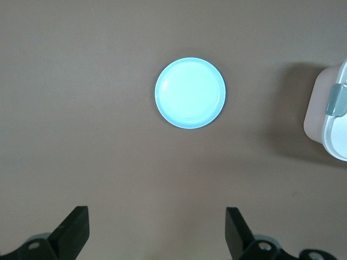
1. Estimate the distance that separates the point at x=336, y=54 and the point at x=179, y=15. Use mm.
422 millimetres
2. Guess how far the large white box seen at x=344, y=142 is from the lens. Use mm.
480 millimetres
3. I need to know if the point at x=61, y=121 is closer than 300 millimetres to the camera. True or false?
False
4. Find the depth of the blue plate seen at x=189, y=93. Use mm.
625 millimetres
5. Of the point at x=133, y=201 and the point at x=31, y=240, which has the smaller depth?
The point at x=31, y=240
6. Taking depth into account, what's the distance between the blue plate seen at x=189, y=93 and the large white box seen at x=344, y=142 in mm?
366 millimetres
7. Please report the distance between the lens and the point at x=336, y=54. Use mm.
605 millimetres
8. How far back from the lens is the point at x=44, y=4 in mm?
612 millimetres
